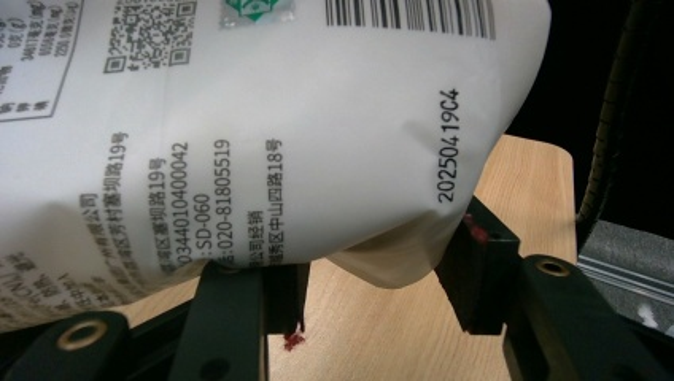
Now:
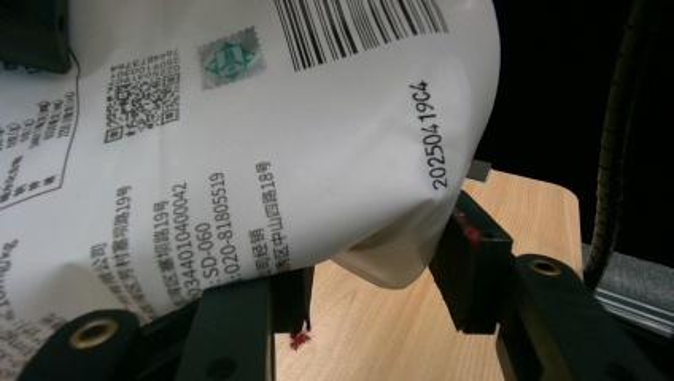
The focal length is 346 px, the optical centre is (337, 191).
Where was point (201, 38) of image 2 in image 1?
out of view
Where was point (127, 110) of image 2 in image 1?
moved
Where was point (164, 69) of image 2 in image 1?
out of view
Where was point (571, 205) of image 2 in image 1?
[565, 164]
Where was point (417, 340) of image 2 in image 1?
[408, 287]
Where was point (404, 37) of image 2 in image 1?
moved
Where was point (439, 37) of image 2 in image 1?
moved
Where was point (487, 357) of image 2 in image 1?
hidden
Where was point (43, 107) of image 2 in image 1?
moved
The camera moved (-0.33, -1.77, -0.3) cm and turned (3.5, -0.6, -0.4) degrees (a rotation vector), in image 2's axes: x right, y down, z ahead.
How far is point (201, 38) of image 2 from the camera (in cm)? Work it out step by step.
In image 1: out of view, so can't triangulate
Depth ≈ 6.5 cm
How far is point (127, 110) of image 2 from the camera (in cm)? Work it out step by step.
In image 1: it moved, so can't triangulate
Depth ≈ 6.1 cm
